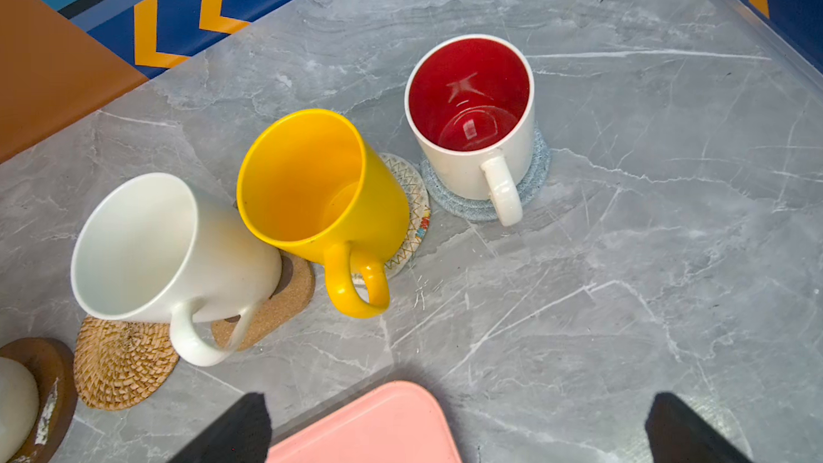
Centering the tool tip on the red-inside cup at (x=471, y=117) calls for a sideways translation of 10 millimetres right.
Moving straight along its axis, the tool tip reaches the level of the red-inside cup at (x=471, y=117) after 236 millimetres.
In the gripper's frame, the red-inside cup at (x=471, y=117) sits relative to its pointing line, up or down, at 5 millimetres up.
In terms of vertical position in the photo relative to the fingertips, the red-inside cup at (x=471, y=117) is further up.
